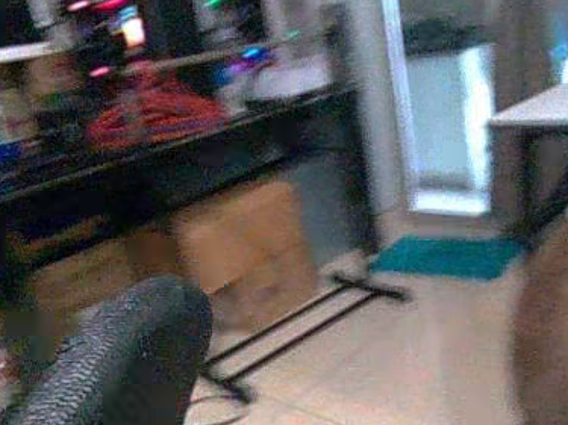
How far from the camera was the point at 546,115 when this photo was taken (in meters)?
1.055

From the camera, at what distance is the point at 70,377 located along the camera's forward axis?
0.067 metres

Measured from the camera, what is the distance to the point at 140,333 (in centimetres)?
7.5

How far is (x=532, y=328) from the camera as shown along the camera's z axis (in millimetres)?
734

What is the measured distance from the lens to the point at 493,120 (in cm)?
109.0

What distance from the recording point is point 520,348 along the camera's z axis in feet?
2.448

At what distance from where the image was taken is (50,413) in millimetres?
63

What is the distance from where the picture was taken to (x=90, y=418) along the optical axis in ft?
0.215

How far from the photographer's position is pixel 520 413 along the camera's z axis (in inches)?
30.35
